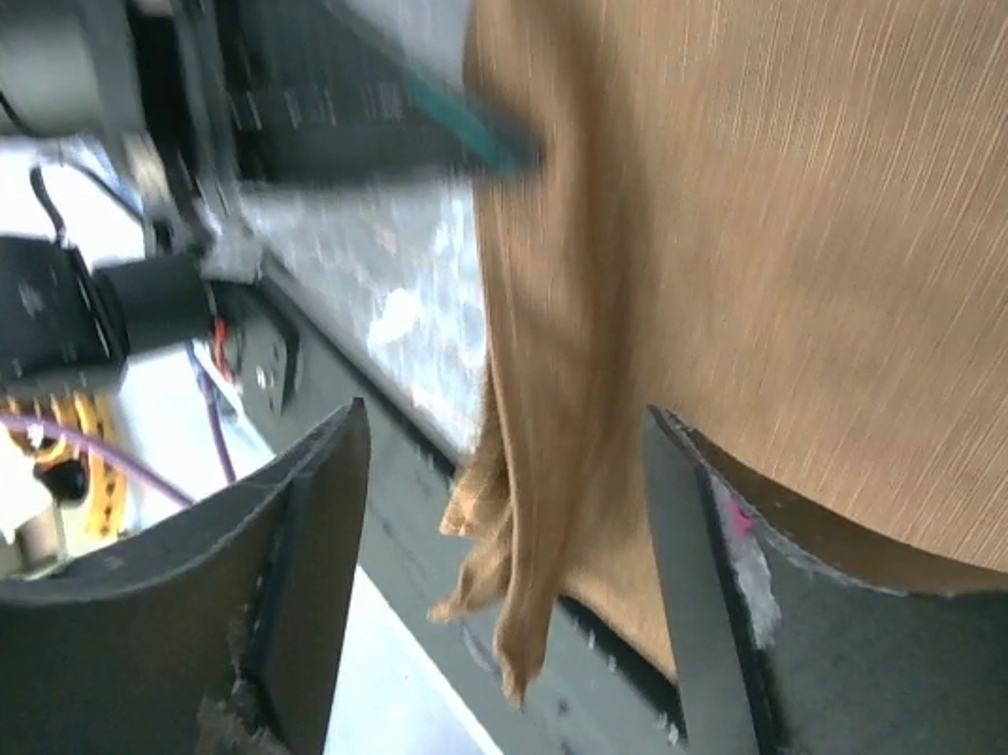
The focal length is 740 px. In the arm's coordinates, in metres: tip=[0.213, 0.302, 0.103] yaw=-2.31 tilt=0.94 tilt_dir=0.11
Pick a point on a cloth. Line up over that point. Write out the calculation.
Cloth: at (816, 224)
Spot straight below the gripper: (739, 322)
Offset right in the picture ≈ 0.021 m
Offset up in the picture ≈ 0.031 m
Picture right, in the arm's axes = (cos(yaw), sin(yaw)) = (cos(-2.31), sin(-2.31)) = (-0.674, -0.739)
Picture up, in the arm's axes = (-sin(yaw), cos(yaw)) = (0.739, -0.674)
Move = offset right * picture right + offset up * picture up = 0.021 * (-0.674, -0.739) + 0.031 * (0.739, -0.674) = (0.009, -0.036) m
New position = tip + move = (0.213, 0.302) + (0.009, -0.036) = (0.222, 0.266) m
Distance to move = sqrt(0.009^2 + (-0.036)^2) = 0.037 m
Lined up to begin with (within 0.02 m)? 0.037 >= 0.02, so no
